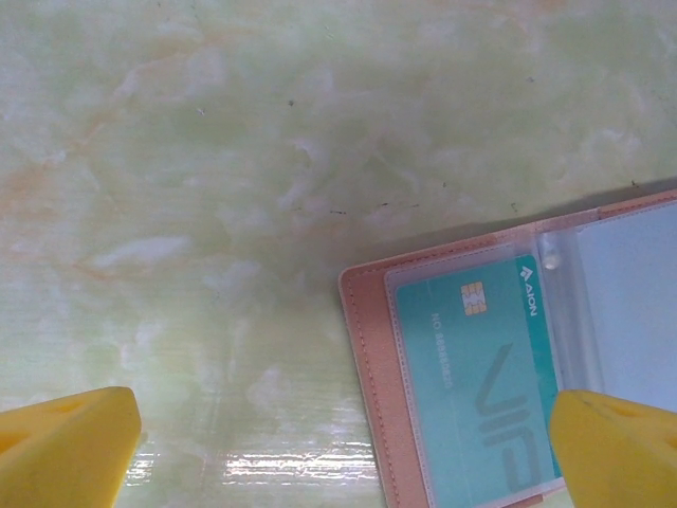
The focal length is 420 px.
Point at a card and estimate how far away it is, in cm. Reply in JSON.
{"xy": [473, 341], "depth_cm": 15.0}
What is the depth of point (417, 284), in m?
0.149
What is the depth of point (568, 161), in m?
0.159
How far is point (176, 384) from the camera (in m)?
0.140
